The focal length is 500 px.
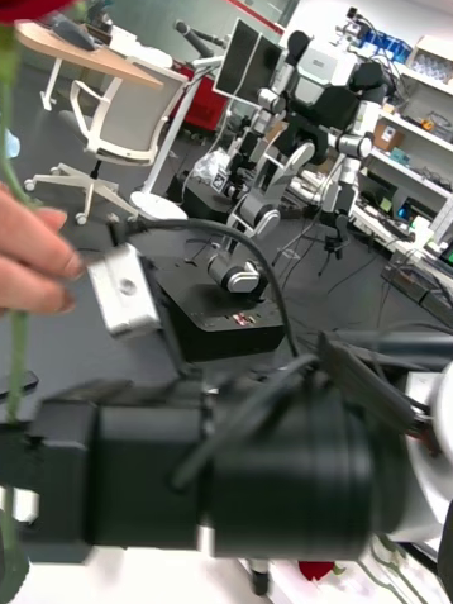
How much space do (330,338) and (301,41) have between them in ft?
7.28

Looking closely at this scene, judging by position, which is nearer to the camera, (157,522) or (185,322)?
(157,522)

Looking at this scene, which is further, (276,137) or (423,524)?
(276,137)

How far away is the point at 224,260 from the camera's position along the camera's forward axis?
2466 mm

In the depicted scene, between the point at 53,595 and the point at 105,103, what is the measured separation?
2636 mm

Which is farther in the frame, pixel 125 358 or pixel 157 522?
pixel 125 358

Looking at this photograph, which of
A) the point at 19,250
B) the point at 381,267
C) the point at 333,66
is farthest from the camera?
the point at 381,267

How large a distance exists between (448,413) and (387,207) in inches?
139.20

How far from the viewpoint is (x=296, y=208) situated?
4.78m

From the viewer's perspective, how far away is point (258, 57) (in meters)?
3.11

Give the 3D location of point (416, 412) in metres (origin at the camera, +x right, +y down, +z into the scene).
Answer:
(0.083, 0.048, 0.219)

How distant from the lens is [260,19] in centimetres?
576.0

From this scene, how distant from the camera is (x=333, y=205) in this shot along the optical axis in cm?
200.2

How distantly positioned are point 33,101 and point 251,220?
319.9cm

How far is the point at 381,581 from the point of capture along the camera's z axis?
633 millimetres

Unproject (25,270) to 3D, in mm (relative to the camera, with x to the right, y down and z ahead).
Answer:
(-86, -14, 211)

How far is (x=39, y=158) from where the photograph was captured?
336.3cm

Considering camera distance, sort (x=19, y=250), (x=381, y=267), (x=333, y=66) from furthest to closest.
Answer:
(x=381, y=267) → (x=333, y=66) → (x=19, y=250)

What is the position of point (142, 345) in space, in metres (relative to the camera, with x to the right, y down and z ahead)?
(-0.375, 0.189, 2.236)

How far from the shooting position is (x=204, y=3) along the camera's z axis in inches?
212.03

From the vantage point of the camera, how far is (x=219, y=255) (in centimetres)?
249.4

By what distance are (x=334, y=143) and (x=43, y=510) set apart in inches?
84.85

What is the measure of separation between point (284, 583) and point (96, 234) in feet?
8.45
